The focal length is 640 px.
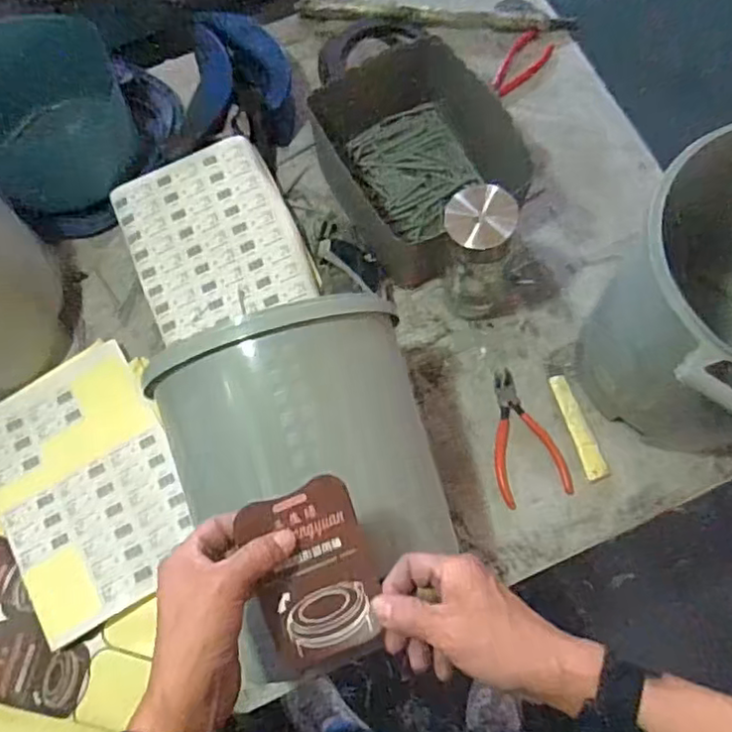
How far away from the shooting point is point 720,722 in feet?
0.97

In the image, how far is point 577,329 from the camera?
29.00 inches

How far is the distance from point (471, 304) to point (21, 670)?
1.969 feet

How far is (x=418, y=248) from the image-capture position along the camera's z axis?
0.71m

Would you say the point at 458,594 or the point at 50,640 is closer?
the point at 458,594

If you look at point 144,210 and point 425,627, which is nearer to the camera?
point 425,627

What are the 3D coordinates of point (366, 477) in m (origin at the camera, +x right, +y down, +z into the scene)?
(0.000, 0.084, 0.481)

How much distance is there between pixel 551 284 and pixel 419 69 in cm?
29.5

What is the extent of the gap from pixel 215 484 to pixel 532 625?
0.26m

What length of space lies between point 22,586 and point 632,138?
2.832 ft

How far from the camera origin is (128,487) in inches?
26.62

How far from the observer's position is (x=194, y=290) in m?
0.74

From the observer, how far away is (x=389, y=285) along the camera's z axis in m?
0.74

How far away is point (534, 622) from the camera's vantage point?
354mm

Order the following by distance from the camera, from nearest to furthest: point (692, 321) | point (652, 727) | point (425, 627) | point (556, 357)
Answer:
point (652, 727) < point (425, 627) < point (692, 321) < point (556, 357)

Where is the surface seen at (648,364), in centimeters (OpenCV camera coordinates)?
(28.6, -0.2, 64.7)

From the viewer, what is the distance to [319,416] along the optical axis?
482mm

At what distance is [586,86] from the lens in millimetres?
832

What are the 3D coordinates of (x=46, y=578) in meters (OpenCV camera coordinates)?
(-0.320, 0.213, 0.639)

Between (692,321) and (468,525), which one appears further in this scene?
(468,525)

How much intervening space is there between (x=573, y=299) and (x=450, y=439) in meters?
0.22

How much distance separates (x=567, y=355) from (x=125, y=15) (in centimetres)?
158.8

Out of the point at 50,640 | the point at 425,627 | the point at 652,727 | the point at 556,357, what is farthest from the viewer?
the point at 556,357
